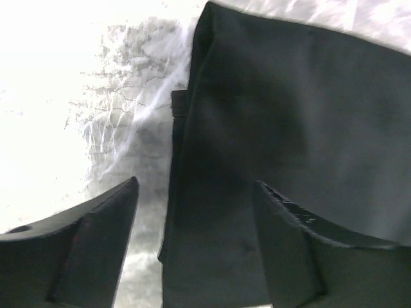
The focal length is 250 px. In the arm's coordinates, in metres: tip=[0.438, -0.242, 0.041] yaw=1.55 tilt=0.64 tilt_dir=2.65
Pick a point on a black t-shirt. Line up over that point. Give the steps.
Black t-shirt: at (289, 128)
Where the gripper would land: (187, 175)
Error right in the image ≈ 0.067 m
Error up in the image ≈ 0.029 m
Image right, in the arm's axes = (cos(yaw), sin(yaw)) = (cos(1.55), sin(1.55)) = (0.021, 1.000)
Image up, in the arm's axes = (-sin(yaw), cos(yaw)) = (-1.000, 0.021)
Move = error right × image right + error up × image up = 0.067 × (0.021, 1.000) + 0.029 × (-1.000, 0.021) = (-0.028, 0.068) m
Target = tip + move = (0.438, -0.242) + (-0.028, 0.068) = (0.410, -0.174) m
Distance to move = √((-0.028)² + 0.068²) = 0.074 m
Lined up before moving (within 0.02 m)? 0.074 ≥ 0.02, so no
